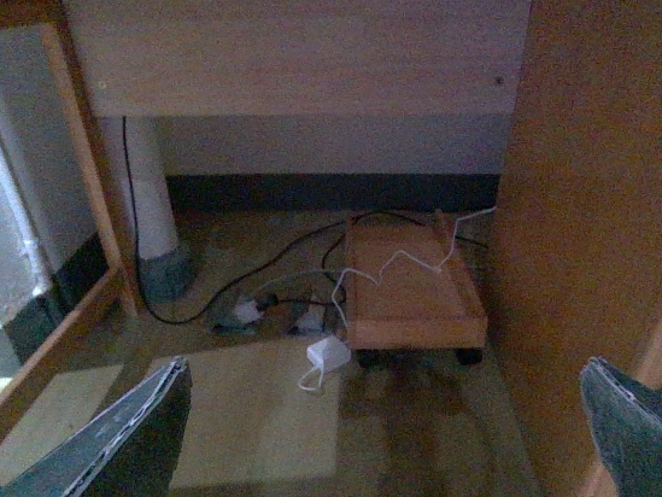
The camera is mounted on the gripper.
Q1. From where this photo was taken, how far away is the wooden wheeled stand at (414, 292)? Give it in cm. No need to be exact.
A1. 97

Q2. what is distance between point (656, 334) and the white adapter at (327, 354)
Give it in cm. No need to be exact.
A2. 57

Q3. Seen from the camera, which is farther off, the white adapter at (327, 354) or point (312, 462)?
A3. white adapter at (327, 354)

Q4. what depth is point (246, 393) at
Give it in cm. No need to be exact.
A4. 82

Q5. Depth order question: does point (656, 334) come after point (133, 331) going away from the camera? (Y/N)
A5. N

